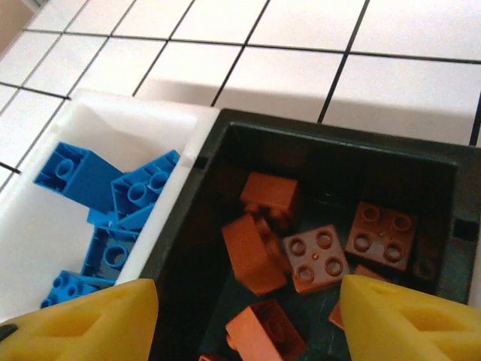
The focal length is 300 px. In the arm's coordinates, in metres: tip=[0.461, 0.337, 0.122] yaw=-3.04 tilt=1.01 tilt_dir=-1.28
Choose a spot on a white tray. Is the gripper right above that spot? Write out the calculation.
White tray: pixel (177, 180)
Where the gripper would land: (295, 319)
Offset right in the picture ≈ -0.041 m
Offset up in the picture ≈ 0.059 m
Picture right, in the arm's axes = (cos(yaw), sin(yaw)) = (cos(-3.04), sin(-3.04)) = (-0.995, -0.101)
Picture up, in the arm's axes = (-sin(yaw), cos(yaw)) = (0.101, -0.995)
Move = offset right × picture right + offset up × picture up = -0.041 × (-0.995, -0.101) + 0.059 × (0.101, -0.995) = (0.047, -0.055) m
Target = tip + move = (0.461, 0.337) + (0.047, -0.055) = (0.508, 0.282) m
Length of the move = √(0.047² + (-0.055)²) = 0.072 m
Lined up (within 0.02 m)? 0.072 ≥ 0.02, so no
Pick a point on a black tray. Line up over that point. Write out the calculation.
Black tray: pixel (339, 143)
Where the gripper would land: (295, 319)
Offset right in the picture ≈ 0.038 m
Offset up in the picture ≈ 0.065 m
Picture right, in the arm's axes = (cos(yaw), sin(yaw)) = (cos(-3.04), sin(-3.04)) = (-0.995, -0.101)
Picture up, in the arm's axes = (-sin(yaw), cos(yaw)) = (0.101, -0.995)
Move = offset right × picture right + offset up × picture up = 0.038 × (-0.995, -0.101) + 0.065 × (0.101, -0.995) = (-0.031, -0.069) m
Target = tip + move = (0.461, 0.337) + (-0.031, -0.069) = (0.430, 0.268) m
Length of the move = √((-0.031)² + (-0.069)²) = 0.076 m
Lined up before the move (within 0.02 m)? 0.076 ≥ 0.02, so no
